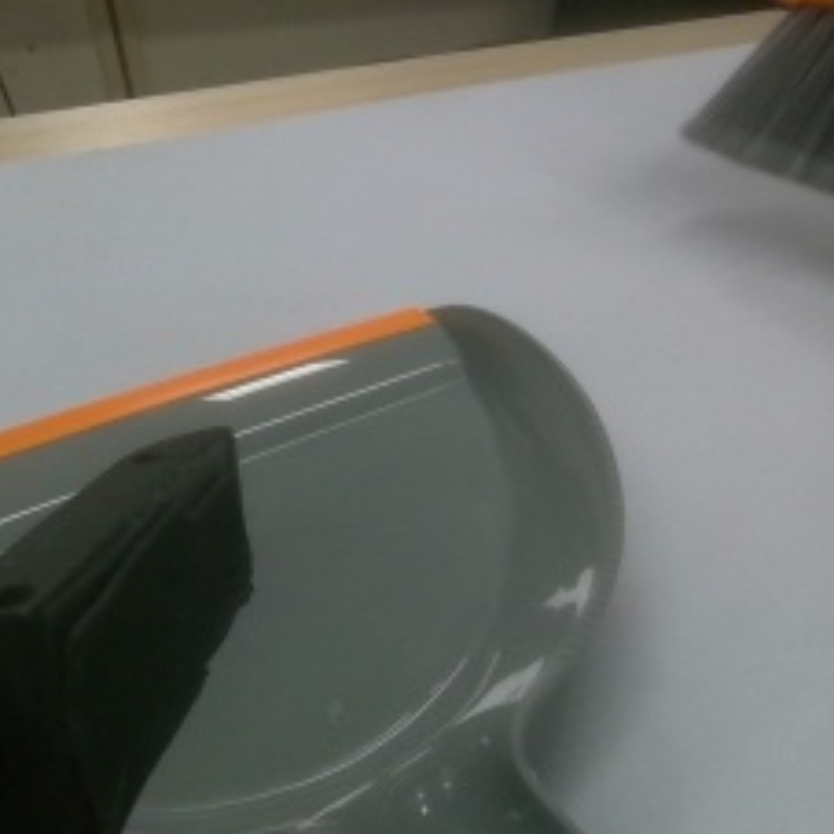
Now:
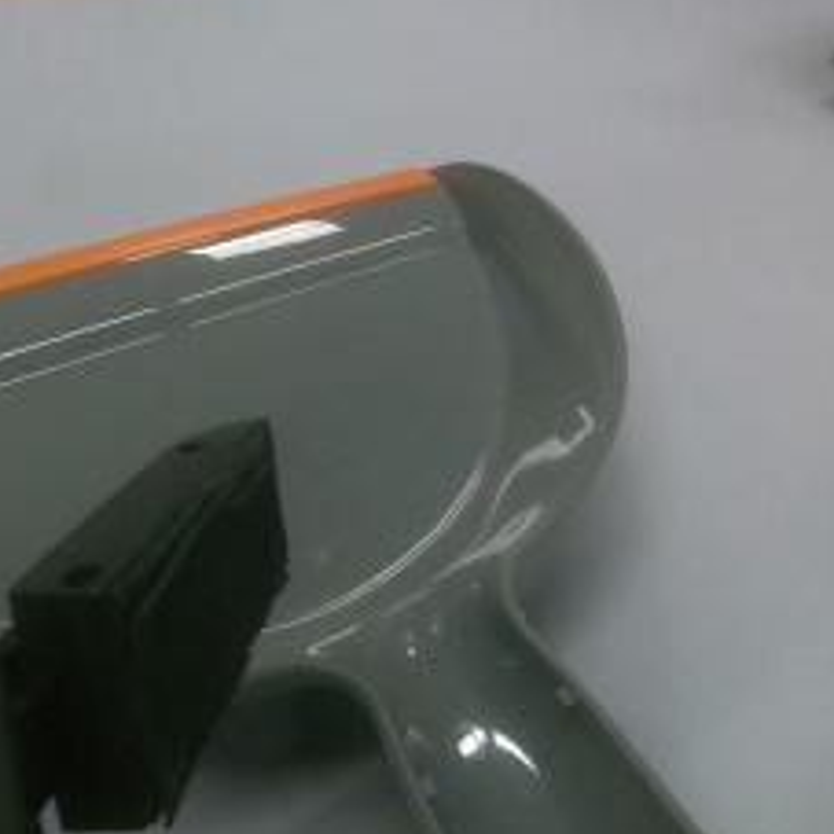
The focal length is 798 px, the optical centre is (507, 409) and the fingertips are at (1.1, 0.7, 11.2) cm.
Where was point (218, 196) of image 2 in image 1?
[228, 346]
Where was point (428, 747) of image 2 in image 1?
out of view
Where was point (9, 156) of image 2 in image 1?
[33, 311]
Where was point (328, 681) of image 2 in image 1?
out of view
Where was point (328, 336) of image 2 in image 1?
[338, 479]
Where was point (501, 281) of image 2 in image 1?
[500, 416]
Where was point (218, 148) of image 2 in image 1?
[229, 295]
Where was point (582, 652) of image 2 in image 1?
[587, 805]
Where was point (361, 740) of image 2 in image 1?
out of view
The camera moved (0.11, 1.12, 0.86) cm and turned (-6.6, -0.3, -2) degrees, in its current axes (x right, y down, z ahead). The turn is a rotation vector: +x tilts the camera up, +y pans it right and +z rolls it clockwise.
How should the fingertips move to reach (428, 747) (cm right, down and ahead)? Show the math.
Match in image 1: out of view, so can't triangulate
Depth: about 13.0 cm
Right of the camera = (x - centre x) * depth / focal length = (428 - 507) * 13.0 / 798 = -1.3 cm
Down from the camera = (y - centre y) * depth / focal length = (747 - 409) * 13.0 / 798 = 5.5 cm
From the fingertips = (right, down, depth) - fingertips = (-1.3, 5.5, 13.0) - (1.1, 0.7, 11.2) = (-2.4, 4.8, 1.8) cm
Between the fingers? no
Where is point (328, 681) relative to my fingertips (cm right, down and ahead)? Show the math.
Match in image 1: out of view, so can't triangulate
Depth: about 13.0 cm
Right of the camera = (x - centre x) * depth / focal length = (328 - 507) * 13.0 / 798 = -2.9 cm
Down from the camera = (y - centre y) * depth / focal length = (681 - 409) * 13.0 / 798 = 4.4 cm
From the fingertips = (right, down, depth) - fingertips = (-2.9, 4.4, 13.0) - (1.1, 0.7, 11.2) = (-4.0, 3.7, 1.8) cm
Between the fingers? no
